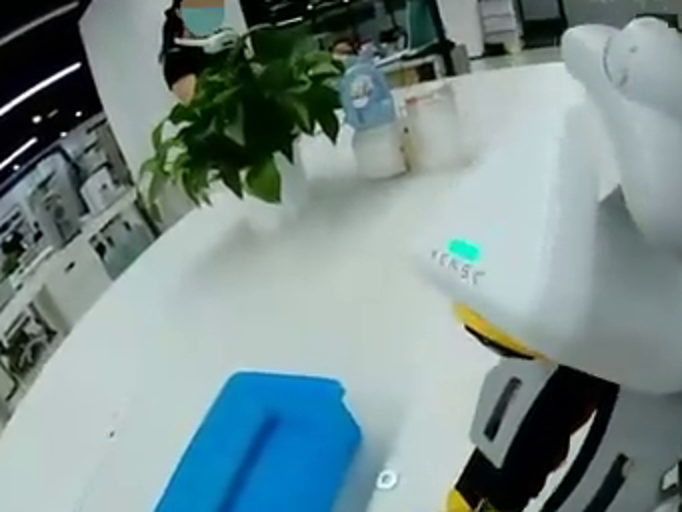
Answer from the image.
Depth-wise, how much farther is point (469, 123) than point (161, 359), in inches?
around 12.5 inches
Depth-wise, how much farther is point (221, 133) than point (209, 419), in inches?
around 10.2 inches
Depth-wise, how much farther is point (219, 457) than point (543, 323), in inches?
around 9.7 inches
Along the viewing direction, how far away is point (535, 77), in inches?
around 44.0 inches
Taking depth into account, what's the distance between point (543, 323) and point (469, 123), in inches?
around 35.1 inches
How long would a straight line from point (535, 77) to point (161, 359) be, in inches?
around 47.9 inches
